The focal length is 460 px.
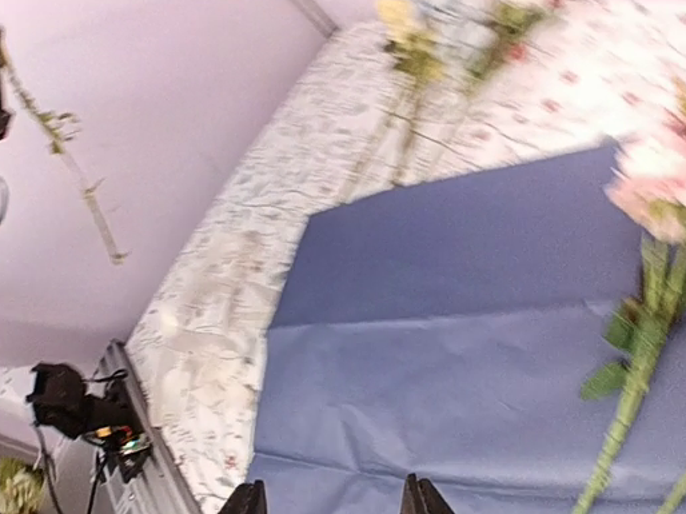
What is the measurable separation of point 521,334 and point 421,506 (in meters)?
0.245

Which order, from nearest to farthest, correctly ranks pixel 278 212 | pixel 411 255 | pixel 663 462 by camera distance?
1. pixel 663 462
2. pixel 411 255
3. pixel 278 212

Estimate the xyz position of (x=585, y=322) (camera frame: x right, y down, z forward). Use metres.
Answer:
(0.162, 0.043, 0.273)

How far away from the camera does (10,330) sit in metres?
0.638

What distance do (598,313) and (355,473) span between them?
0.215 metres

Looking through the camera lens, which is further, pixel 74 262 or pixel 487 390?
pixel 74 262

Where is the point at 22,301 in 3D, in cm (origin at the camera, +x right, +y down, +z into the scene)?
(-54.7, 7.2, 64.1)

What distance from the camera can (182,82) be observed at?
28.08 inches

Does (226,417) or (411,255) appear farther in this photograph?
(226,417)

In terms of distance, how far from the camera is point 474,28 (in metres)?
0.434

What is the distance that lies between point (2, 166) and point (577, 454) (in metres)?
0.803

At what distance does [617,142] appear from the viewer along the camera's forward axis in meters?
0.318

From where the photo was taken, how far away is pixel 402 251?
15.45 inches

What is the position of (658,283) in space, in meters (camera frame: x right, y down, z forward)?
(0.194, 0.015, 0.234)

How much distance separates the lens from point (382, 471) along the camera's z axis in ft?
1.029

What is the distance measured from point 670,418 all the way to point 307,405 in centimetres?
27.8

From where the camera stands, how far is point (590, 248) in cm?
29.5

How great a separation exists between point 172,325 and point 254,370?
225 millimetres

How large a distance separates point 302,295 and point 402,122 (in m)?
0.238

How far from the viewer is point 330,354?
375mm

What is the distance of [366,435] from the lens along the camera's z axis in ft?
1.082

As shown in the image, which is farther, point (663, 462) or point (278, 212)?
point (278, 212)

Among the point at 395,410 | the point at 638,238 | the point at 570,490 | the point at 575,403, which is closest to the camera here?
the point at 570,490
